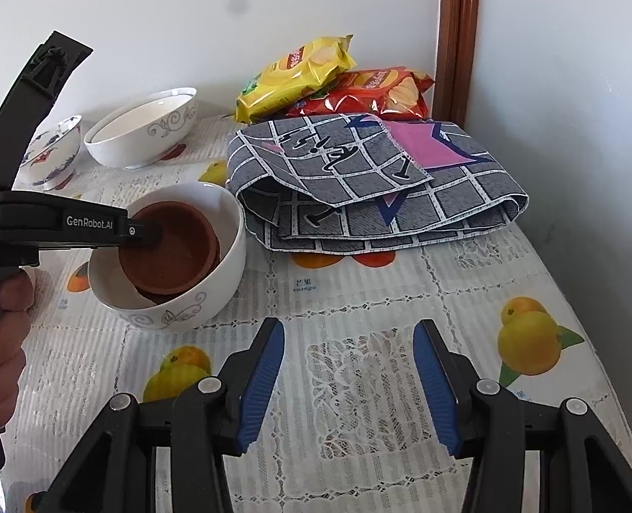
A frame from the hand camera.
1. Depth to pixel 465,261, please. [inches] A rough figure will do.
9
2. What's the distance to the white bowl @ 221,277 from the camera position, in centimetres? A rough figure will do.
18
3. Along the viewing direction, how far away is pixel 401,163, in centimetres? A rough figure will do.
28
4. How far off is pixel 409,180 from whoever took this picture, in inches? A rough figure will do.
10
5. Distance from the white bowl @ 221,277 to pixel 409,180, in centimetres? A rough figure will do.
18
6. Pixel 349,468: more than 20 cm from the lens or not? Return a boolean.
false
